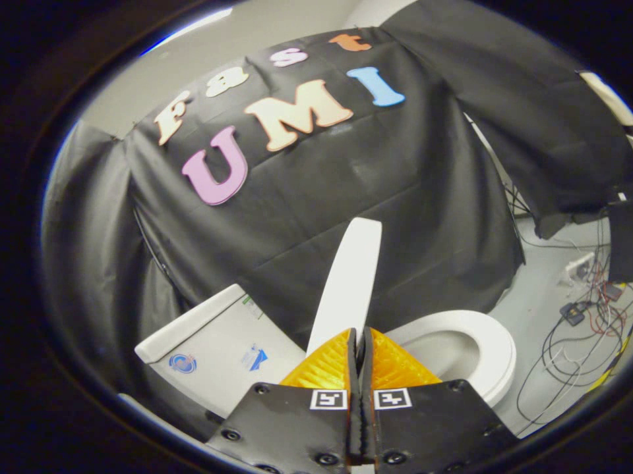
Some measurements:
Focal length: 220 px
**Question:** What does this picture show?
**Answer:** A fisheye view past a gripper with orange fingers shows a white toilet with its lid raised, in front of black cloth with colourful letters reading "Fast UMI" and near some tangled cables.

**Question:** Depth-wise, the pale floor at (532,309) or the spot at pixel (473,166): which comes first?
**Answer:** The pale floor at (532,309), it seems.

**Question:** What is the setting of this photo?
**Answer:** It is an indoor space with black cloth hung up as a backdrop and a pale grey floor.

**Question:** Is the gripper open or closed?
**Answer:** The gripper looks closed, with its two fingers together.

